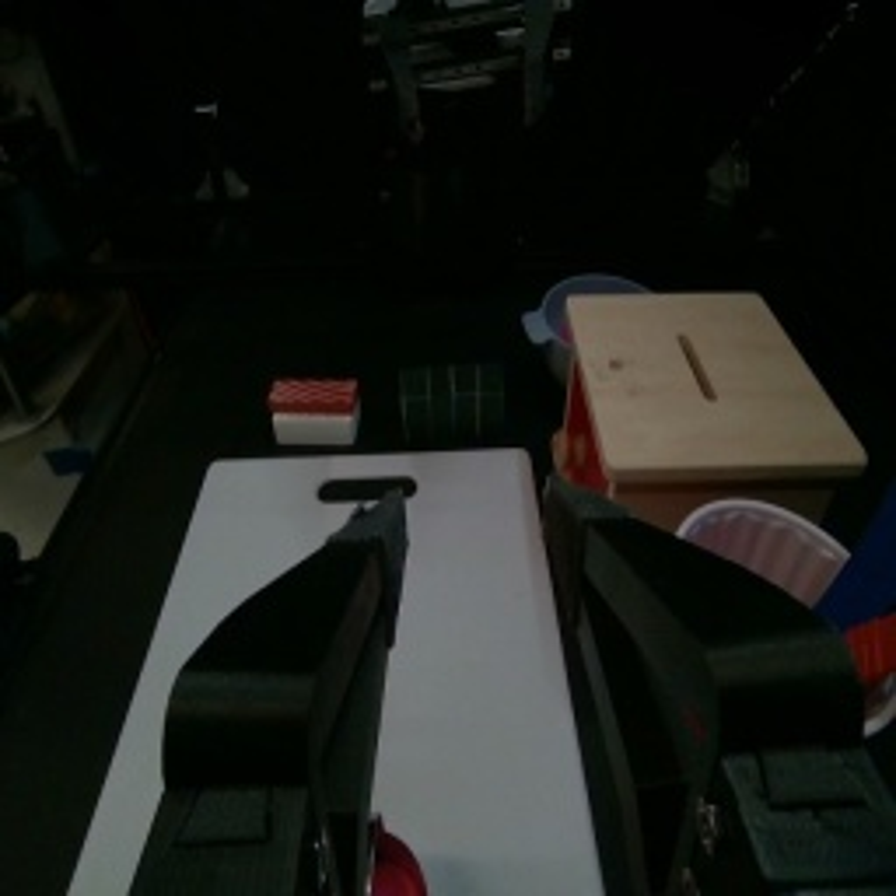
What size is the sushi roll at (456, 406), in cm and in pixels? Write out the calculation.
Real size ≈ 8.6 cm
Edges: (400, 406), (502, 406)
Size in the image = 502 - 400 = 102 px
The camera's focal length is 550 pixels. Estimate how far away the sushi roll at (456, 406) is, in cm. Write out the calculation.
Depth = focal length × real size / size in the image = 550 × 8.6 / 102 = 46.4 cm
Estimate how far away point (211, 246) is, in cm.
77.1
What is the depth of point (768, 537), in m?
0.277
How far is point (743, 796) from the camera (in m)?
0.067
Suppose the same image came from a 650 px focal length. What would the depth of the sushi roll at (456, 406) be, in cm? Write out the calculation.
Depth = focal length × real size / size in the image = 650 × 8.6 / 102 = 54.8 cm
